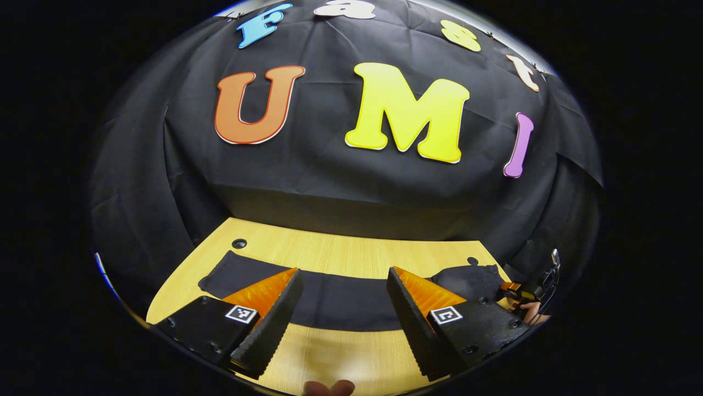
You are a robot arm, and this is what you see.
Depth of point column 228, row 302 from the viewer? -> 6.8 centimetres.
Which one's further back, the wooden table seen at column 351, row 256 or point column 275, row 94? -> The wooden table seen at column 351, row 256.
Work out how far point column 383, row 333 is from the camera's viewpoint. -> 27.4 centimetres.
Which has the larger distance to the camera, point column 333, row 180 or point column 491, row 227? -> Point column 491, row 227.
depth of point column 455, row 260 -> 54.4 centimetres.
